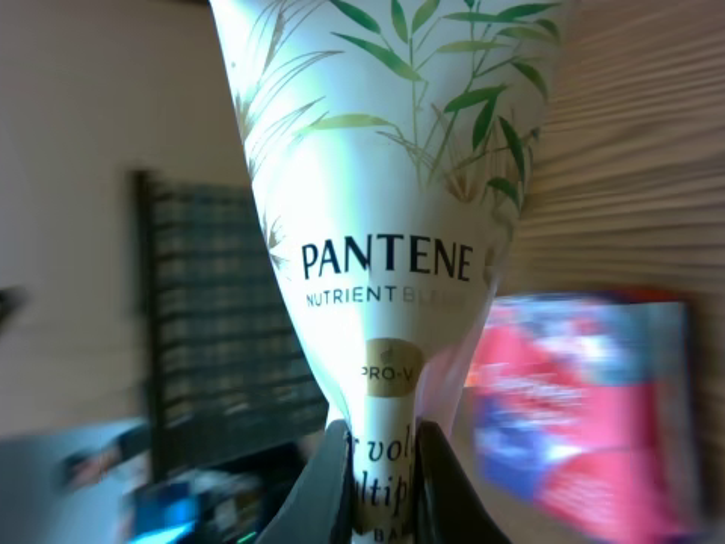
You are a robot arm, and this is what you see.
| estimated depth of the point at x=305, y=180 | 8.7 cm |
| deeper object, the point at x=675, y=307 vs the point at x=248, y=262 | The point at x=248, y=262 |
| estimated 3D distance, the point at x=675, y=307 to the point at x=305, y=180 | 21.2 cm |
